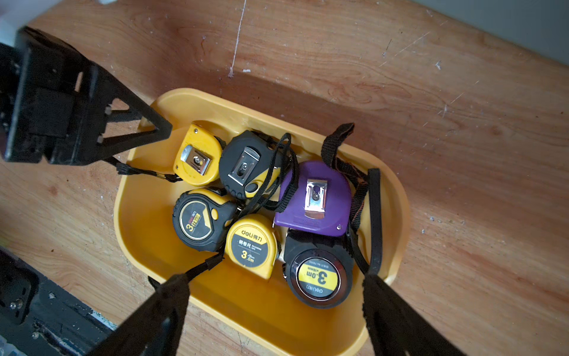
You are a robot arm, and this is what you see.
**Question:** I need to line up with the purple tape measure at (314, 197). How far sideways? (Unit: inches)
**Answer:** 1.1 in right

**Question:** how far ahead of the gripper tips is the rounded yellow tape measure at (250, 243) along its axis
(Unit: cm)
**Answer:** 7.8 cm

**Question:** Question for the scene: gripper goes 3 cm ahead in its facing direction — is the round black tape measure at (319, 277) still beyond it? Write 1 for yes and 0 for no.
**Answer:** 1

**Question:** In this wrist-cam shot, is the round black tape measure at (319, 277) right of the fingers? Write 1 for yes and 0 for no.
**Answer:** 1

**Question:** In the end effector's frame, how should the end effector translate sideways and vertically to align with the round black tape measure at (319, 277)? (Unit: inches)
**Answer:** 1.3 in right, 2.2 in down

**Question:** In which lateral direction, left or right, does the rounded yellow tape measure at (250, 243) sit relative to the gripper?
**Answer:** Left

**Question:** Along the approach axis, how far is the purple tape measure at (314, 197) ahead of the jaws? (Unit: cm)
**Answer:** 8.1 cm

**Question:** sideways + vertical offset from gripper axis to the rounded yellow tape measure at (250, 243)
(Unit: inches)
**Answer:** 1.1 in left, 2.0 in down

